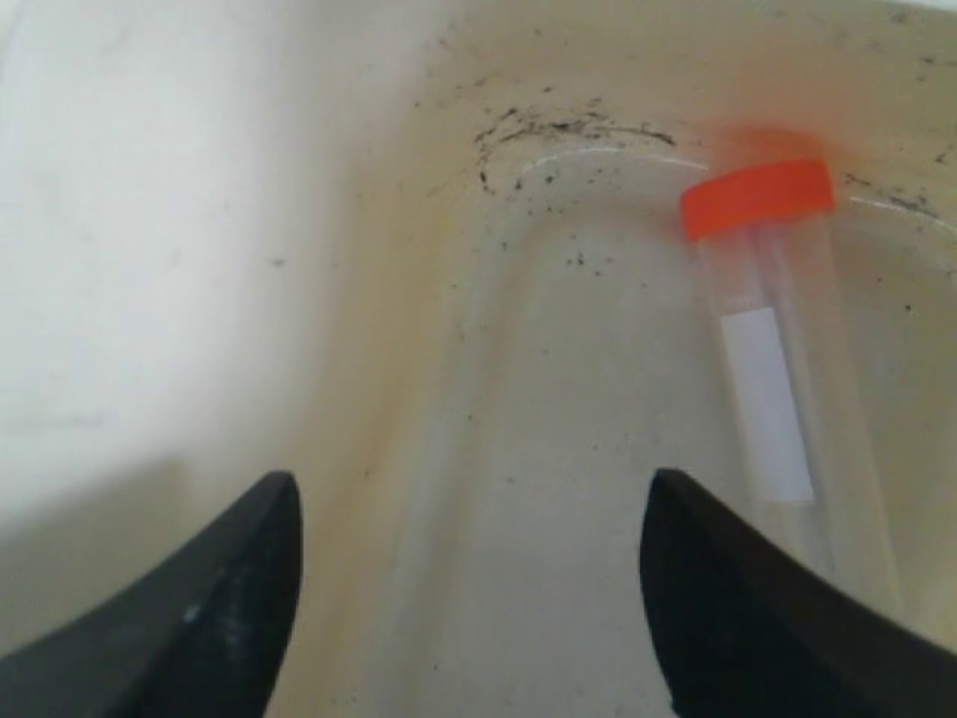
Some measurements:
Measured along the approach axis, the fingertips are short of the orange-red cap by 76 mm.
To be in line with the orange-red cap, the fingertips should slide 77 mm to the right.
